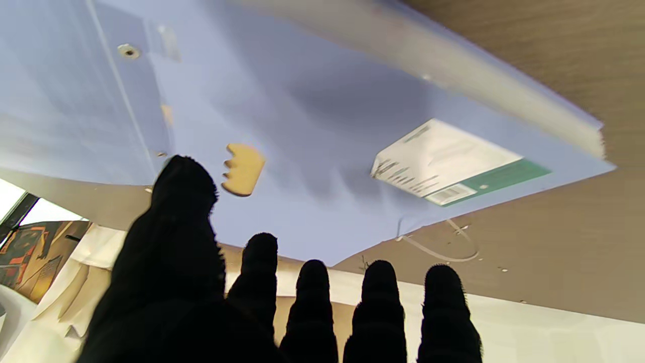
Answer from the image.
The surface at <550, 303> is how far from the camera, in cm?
about 38.1 centimetres
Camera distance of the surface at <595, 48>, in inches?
about 4.4 inches
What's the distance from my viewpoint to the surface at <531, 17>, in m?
about 0.109 metres
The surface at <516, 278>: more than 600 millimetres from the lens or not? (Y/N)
N
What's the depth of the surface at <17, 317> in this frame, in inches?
about 76.1 inches
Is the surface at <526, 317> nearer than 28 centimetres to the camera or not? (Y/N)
N
